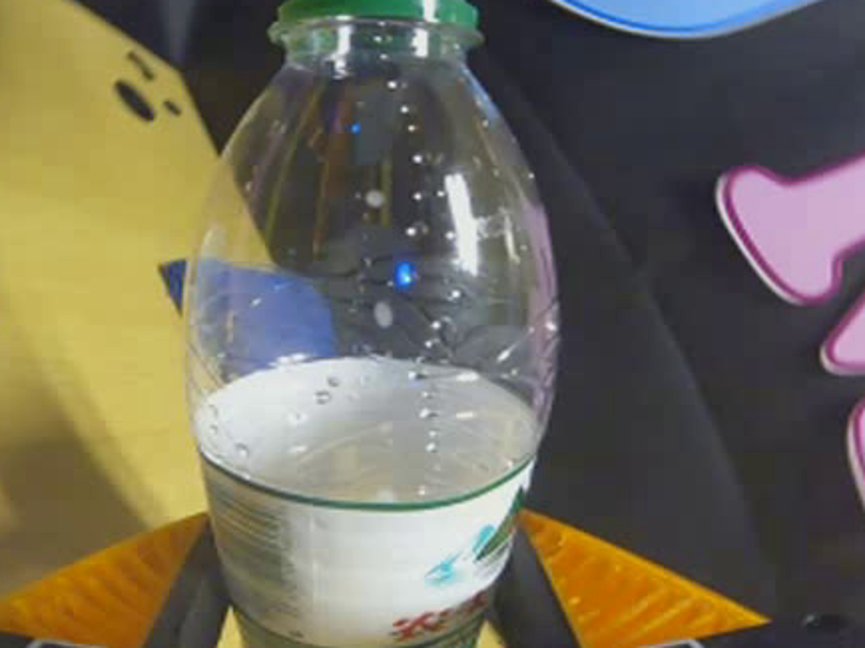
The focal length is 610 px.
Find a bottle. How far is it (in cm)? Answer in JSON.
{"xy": [373, 264], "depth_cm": 8.5}
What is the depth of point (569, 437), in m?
0.419
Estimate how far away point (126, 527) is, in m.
0.206
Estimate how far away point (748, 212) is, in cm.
35.7
